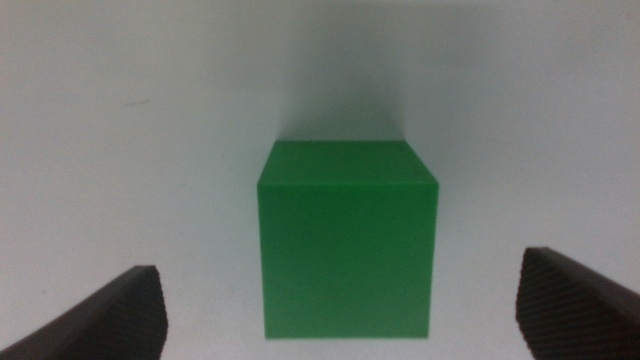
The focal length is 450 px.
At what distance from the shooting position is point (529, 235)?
0.180m

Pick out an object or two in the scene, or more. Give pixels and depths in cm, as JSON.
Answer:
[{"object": "green cube", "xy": [348, 240], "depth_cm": 13.2}]

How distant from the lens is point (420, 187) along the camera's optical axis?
12.9 cm

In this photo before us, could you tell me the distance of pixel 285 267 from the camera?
134mm

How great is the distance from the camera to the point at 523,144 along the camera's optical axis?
0.553ft

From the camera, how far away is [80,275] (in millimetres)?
186

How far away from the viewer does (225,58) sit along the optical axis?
0.526 feet

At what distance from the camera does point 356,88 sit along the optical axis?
6.41 inches

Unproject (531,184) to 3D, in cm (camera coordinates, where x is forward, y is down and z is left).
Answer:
(17.3, 0.1, -7.9)

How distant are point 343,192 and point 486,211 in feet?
0.250

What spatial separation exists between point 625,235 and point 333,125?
0.406ft

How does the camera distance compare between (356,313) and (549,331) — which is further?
(356,313)

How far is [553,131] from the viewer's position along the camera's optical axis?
0.167 metres

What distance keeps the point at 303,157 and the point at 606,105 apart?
112mm

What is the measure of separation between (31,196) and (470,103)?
0.557ft

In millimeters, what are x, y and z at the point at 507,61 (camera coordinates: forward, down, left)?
(160, -42, -64)

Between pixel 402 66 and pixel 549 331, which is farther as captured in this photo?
pixel 402 66

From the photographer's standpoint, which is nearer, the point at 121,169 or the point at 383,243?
the point at 383,243
